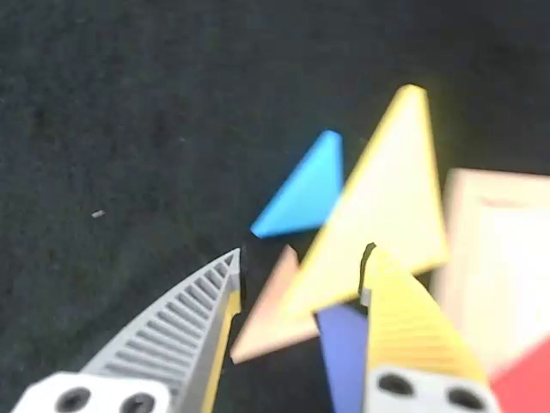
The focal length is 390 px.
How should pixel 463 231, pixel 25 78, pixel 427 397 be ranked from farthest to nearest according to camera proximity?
pixel 463 231
pixel 25 78
pixel 427 397

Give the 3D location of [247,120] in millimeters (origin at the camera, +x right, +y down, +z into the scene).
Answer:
(-7, -30, 144)

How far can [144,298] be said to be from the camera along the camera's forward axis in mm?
148

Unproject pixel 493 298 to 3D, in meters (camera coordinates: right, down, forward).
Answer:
(0.094, 0.040, 0.161)

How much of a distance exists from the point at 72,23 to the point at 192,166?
6.3 cm

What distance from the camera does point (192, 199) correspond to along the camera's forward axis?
146mm

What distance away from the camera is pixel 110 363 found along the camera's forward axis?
3.25 inches

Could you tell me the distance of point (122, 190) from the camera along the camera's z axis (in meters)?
0.143

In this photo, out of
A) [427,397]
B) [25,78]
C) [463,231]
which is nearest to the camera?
[427,397]

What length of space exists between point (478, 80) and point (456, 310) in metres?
0.091

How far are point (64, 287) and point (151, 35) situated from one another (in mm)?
97

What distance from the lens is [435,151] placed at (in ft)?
0.498

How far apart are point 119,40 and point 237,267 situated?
9.0 centimetres

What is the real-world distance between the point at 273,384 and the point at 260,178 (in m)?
0.082

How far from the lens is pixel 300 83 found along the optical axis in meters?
0.144

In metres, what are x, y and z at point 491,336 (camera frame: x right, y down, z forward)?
(0.094, 0.056, 0.163)

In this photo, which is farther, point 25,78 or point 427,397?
point 25,78

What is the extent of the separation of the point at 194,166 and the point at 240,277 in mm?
50

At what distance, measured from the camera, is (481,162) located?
0.154 metres

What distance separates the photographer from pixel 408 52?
146 millimetres

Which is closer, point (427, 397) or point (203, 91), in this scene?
point (427, 397)

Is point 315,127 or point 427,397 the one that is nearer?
point 427,397

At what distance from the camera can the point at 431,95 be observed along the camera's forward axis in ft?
0.487
